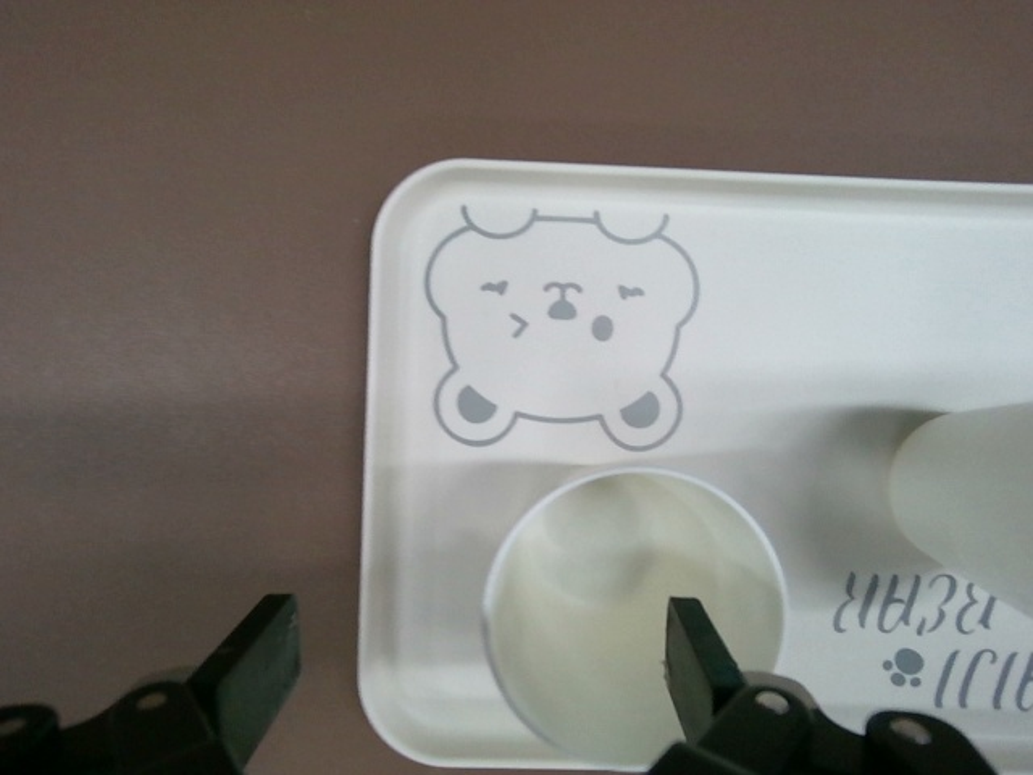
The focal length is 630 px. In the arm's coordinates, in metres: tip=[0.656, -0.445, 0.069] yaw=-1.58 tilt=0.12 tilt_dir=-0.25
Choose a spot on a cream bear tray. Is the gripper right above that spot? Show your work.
Cream bear tray: pixel (740, 331)
Spot straight below the gripper: (482, 631)
Offset right in the image ≈ 0.097 m
Offset up in the image ≈ 0.086 m
Image right, in the arm's axes = (cos(yaw), sin(yaw)) = (cos(-1.58), sin(-1.58)) = (-0.009, -1.000)
Image up, in the arm's axes = (-sin(yaw), cos(yaw)) = (1.000, -0.009)
Move = offset right × image right + offset up × image up = 0.097 × (-0.009, -1.000) + 0.086 × (1.000, -0.009) = (0.085, -0.098) m
Goal = tip + move = (0.656, -0.445) + (0.085, -0.098) = (0.741, -0.543) m
Length of the move = √(0.085² + (-0.098)²) = 0.130 m
Lined up (within 0.02 m)? 0.130 ≥ 0.02, so no
